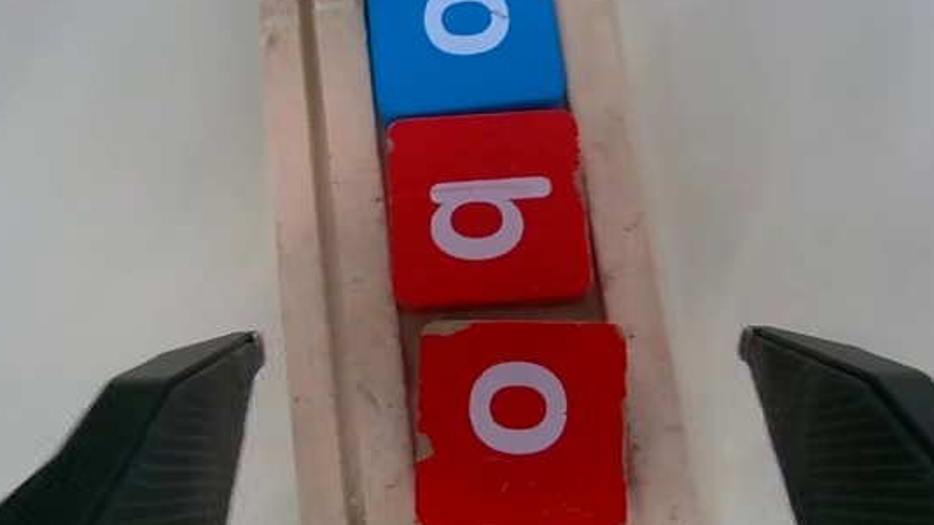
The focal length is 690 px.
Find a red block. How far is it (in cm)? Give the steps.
Pixel: (520, 422)
Endpoints: (418, 429), (623, 429)
Size in pixels = 623 − 418 = 205 px
Physical size ≈ 2.9 cm
Depth = focal length × physical size / size in pixels = 690 × 2.9 / 205 = 9.8 cm
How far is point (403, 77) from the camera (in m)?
0.116
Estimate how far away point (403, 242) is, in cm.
10.8
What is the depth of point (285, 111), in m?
0.121
